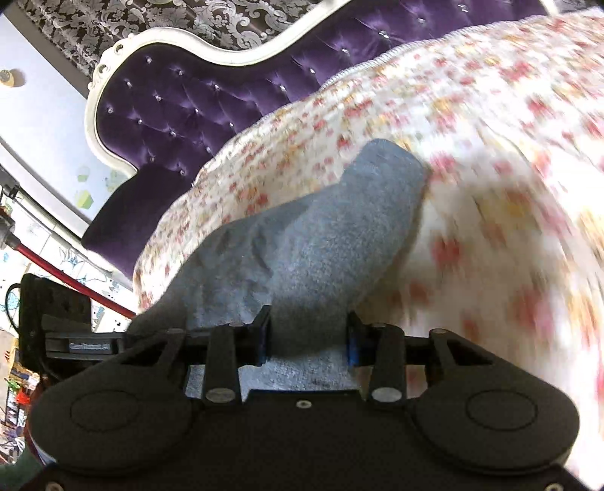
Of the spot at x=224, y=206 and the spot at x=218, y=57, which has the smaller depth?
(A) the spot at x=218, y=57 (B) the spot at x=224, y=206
(B) the spot at x=224, y=206
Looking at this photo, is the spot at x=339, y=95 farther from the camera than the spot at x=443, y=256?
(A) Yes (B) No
(A) Yes
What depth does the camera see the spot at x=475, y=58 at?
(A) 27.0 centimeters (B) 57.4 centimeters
(A) 27.0 centimeters
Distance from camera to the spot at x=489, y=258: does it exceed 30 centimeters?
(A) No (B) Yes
(A) No
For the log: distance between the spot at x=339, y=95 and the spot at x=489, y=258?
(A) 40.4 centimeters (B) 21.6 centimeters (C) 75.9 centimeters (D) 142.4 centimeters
(A) 40.4 centimeters
